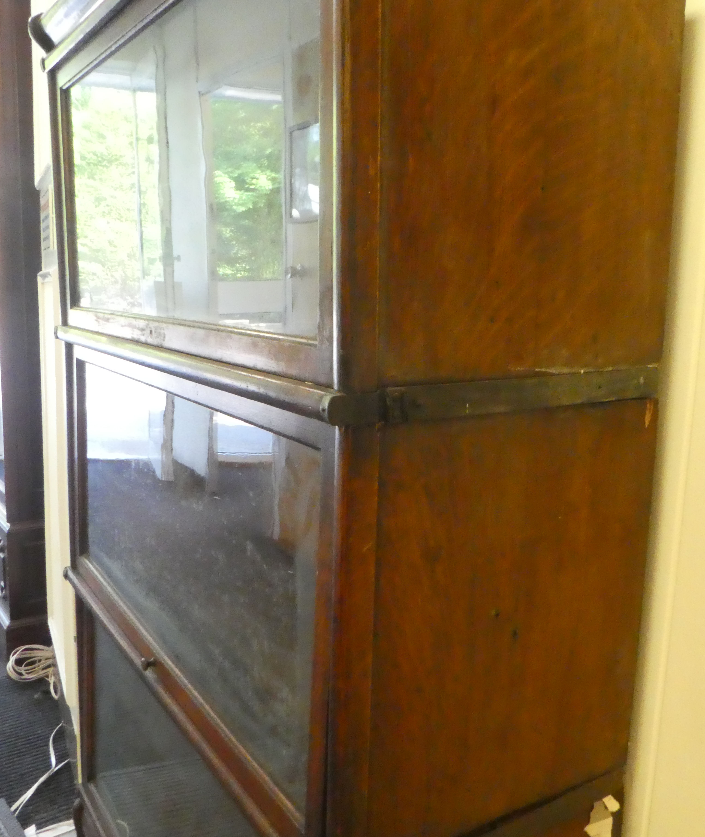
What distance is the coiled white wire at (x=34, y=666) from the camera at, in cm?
roughly 251.1 cm
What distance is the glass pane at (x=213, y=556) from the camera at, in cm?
roughly 120.3 cm
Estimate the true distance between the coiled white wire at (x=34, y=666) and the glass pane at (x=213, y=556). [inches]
roughly 58.5 in
